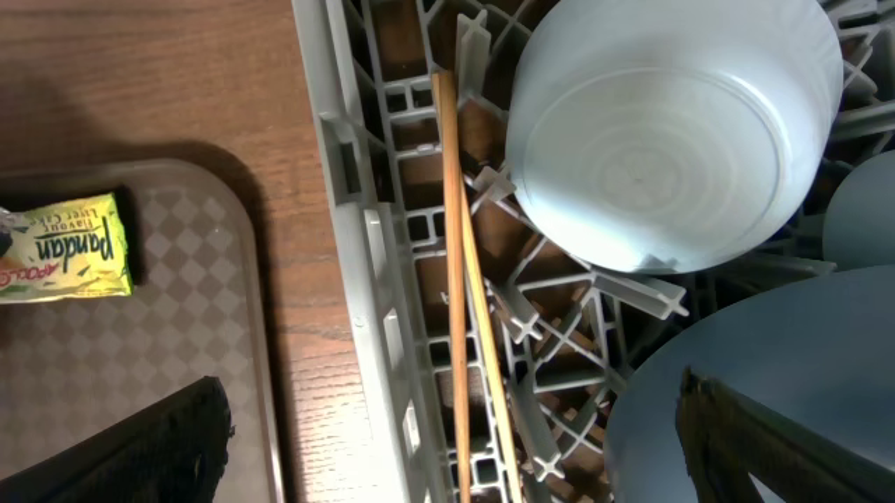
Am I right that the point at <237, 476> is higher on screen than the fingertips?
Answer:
No
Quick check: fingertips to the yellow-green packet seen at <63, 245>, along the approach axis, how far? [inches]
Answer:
5.9 in
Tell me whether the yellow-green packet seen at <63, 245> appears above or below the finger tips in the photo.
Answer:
Above
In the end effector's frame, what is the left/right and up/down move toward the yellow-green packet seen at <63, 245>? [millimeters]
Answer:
Left: 208 mm, down: 28 mm
